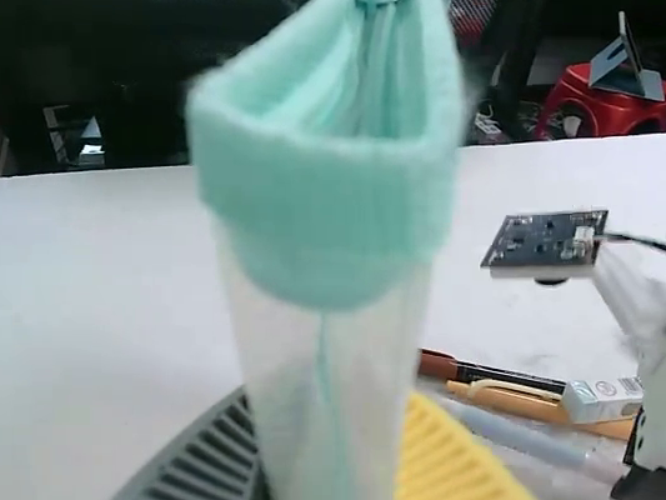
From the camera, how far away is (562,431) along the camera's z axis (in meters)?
0.282

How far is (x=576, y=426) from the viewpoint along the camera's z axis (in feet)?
0.914

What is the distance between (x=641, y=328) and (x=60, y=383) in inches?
10.89

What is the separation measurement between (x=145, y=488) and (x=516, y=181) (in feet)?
1.399

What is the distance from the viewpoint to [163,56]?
1.749ft

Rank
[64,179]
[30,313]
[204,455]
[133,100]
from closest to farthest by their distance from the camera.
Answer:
[204,455] < [30,313] < [64,179] < [133,100]

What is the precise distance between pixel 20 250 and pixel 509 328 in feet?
1.065

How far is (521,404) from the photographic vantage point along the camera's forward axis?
0.287 meters

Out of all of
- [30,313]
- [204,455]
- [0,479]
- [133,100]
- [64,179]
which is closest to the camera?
[204,455]

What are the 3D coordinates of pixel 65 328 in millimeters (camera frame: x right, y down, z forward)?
(-155, 45, 333)

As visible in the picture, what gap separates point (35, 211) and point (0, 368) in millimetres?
151

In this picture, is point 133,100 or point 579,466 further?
point 133,100

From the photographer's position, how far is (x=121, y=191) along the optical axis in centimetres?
44.6

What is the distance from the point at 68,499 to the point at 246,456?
0.168 meters

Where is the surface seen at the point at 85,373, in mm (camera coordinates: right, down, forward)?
(-133, 66, 308)

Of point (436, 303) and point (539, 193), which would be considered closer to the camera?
point (436, 303)

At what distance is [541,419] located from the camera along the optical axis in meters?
0.285

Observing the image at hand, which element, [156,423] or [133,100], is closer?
[156,423]

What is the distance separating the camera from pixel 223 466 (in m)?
0.127

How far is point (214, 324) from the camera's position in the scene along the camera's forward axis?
339 mm

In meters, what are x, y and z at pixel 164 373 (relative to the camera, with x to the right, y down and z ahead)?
(-0.092, 0.067, 0.309)

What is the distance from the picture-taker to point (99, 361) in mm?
314

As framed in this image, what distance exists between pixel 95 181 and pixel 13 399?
20.8 cm
